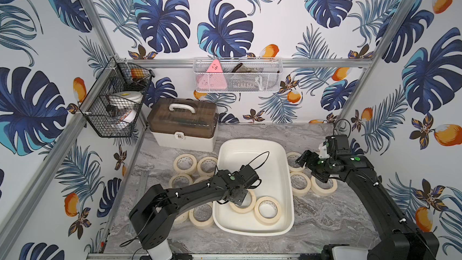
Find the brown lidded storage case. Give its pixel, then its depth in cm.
(177, 124), 99.6 cm
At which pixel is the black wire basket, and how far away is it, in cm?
(111, 110), 95.1 cm
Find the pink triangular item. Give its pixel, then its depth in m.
(214, 79), 0.886 m
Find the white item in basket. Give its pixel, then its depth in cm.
(128, 103), 81.9 cm
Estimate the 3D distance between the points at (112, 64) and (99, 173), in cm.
48.4
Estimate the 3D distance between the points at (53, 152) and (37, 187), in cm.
11.9
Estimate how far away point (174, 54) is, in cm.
93.4
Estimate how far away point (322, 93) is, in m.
1.100
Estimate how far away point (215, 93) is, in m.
1.115
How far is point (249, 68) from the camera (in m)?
0.947
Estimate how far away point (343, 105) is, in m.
1.162
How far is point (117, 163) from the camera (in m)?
0.999
